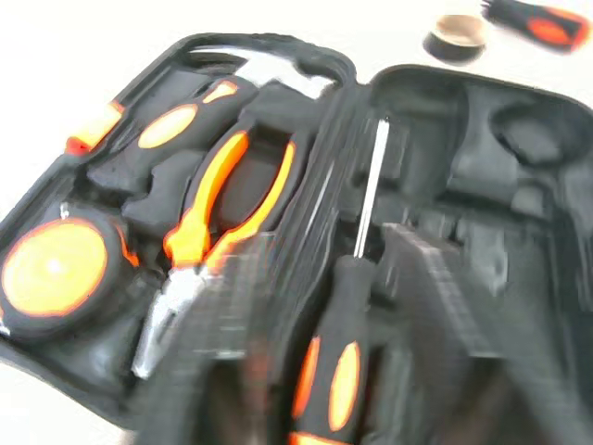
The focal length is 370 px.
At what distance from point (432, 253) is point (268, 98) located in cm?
18.2

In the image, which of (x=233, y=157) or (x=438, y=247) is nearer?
(x=438, y=247)

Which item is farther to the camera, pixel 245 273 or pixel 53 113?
pixel 53 113

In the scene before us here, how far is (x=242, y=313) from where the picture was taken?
0.064 m

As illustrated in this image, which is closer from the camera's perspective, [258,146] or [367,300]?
[367,300]

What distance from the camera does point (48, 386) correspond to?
0.502ft

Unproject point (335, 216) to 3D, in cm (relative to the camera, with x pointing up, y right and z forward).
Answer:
(0.3, 2.0, 17.9)

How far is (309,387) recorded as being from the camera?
0.135 meters

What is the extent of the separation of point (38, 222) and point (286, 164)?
133mm

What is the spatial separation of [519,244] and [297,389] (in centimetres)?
13.5

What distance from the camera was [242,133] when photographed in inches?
8.21

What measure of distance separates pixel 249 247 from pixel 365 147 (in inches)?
5.63

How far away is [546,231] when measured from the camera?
190mm

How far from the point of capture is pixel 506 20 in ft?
1.053

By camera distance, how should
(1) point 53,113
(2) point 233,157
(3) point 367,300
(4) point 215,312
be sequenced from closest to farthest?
(4) point 215,312, (3) point 367,300, (2) point 233,157, (1) point 53,113

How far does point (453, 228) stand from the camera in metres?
0.189

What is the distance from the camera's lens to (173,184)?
0.189 meters

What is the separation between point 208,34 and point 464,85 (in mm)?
183

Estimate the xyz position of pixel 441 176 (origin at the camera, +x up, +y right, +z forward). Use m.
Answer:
(0.026, 0.082, 0.205)

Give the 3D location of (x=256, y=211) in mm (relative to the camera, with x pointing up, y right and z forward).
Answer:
(6, -20, 189)

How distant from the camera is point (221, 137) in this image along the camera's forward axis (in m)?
0.210

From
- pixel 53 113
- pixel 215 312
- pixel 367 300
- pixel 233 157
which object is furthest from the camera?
pixel 53 113

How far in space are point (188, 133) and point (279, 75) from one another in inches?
3.38
